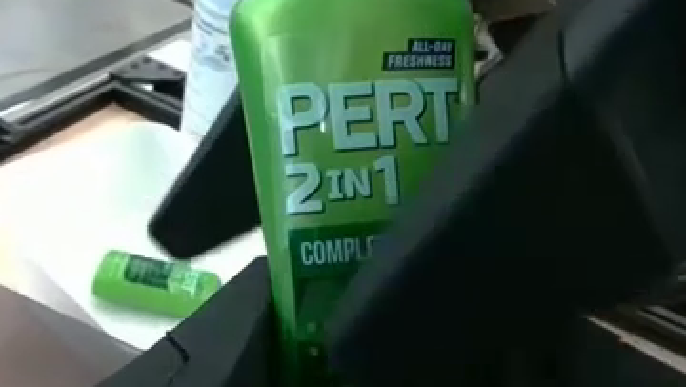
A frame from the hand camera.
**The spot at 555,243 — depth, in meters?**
0.063 m.

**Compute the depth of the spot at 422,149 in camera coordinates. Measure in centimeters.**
8.3 cm.

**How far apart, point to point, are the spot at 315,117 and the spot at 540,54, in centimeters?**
2.9 cm.

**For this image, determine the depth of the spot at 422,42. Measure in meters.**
0.083 m.

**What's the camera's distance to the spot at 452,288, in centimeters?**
6.4 cm.

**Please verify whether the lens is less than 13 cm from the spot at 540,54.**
Yes.

